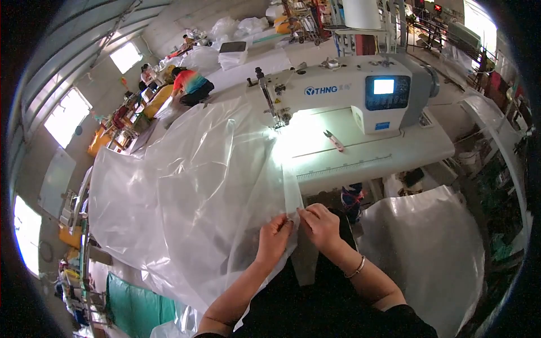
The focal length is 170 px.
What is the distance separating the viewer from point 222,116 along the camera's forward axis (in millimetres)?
674

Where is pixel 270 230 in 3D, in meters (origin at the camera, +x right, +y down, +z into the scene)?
(-0.006, 0.119, 0.338)

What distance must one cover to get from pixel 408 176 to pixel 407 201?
0.981ft

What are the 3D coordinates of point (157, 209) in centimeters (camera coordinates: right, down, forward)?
(-35.6, 11.7, 43.3)

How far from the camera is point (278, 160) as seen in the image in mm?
503

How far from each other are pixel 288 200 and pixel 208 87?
93.85 inches

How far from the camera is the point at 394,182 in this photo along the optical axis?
849 mm

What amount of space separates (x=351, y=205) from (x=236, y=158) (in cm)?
44.6

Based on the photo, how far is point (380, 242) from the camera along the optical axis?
0.626 m

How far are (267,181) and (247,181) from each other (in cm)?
5.9

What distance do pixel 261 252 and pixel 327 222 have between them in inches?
5.65

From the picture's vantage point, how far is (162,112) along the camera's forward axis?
212.8 cm

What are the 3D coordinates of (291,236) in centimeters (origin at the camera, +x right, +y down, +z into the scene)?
(4.0, 14.4, 36.6)

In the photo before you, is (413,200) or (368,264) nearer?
(368,264)

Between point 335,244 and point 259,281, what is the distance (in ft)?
0.583

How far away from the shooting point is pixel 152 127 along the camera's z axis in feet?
6.376

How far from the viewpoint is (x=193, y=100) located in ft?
7.229

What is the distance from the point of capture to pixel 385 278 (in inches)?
10.78

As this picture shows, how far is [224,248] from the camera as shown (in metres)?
0.482
